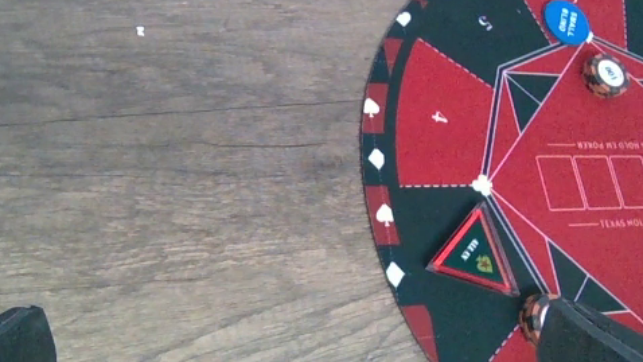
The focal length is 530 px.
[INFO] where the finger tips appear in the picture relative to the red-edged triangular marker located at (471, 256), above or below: below
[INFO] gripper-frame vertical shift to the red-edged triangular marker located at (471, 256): 0.16 m down
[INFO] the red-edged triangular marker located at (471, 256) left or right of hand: right
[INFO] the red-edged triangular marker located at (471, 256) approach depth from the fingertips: 0.24 m
